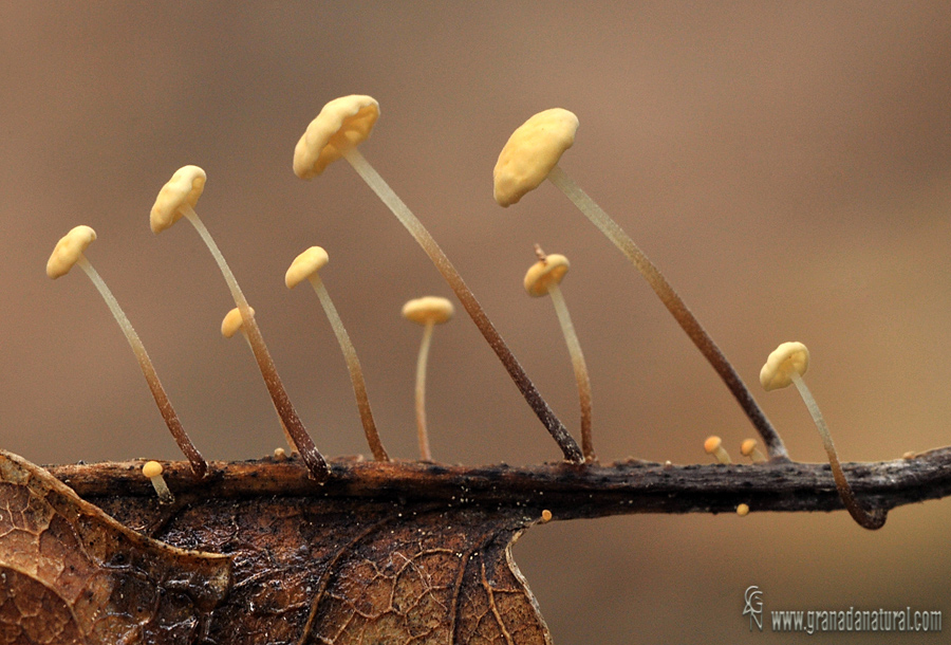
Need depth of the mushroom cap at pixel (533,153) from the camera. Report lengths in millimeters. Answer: about 35 mm
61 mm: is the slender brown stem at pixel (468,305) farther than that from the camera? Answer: no
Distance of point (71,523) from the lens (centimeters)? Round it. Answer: about 3 cm
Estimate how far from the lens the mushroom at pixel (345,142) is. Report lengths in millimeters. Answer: about 37 mm
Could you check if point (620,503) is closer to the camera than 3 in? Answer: yes
